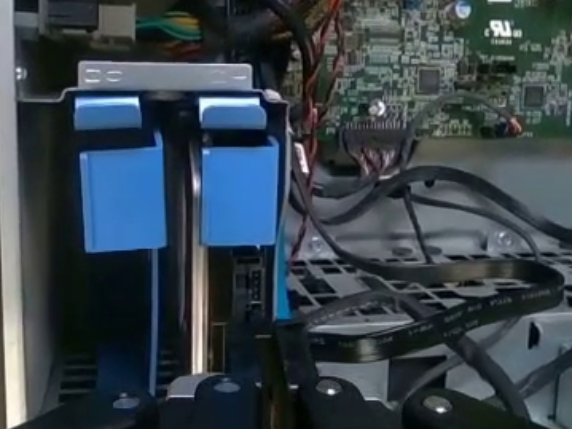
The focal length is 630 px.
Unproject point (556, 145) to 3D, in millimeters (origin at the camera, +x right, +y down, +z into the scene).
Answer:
(146, -38, 358)

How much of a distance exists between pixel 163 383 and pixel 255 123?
101 mm

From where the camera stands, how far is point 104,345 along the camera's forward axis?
26.2 centimetres

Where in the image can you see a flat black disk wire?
(430, 310)

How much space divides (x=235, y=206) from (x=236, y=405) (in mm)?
67

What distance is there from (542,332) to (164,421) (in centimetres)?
19.8

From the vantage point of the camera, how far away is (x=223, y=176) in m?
0.161

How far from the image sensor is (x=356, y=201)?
13.01 inches

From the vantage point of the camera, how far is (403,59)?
1.021 feet

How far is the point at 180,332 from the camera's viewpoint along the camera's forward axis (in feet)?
0.617

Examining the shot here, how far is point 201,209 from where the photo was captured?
0.162m

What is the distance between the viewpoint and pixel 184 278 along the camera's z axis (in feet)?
0.589

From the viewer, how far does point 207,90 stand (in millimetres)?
157

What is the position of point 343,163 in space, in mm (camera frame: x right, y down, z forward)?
(28, -26, 317)

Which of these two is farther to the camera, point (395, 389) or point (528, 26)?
point (528, 26)

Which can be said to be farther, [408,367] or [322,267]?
[322,267]

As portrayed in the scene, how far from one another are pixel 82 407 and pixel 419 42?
0.258 metres

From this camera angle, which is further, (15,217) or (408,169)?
(408,169)
